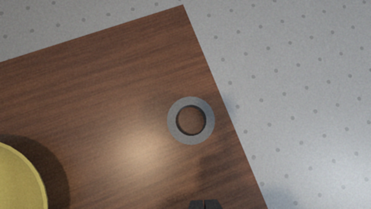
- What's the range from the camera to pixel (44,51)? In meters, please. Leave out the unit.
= 0.220
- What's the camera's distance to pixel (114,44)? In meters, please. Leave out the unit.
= 0.226
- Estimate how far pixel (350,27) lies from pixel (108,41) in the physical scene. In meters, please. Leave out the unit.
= 0.304
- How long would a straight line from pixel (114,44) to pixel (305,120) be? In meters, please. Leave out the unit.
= 0.240
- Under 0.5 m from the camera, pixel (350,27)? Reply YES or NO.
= YES
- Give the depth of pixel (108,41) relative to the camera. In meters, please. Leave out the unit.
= 0.226
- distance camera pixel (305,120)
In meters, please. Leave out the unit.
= 0.226
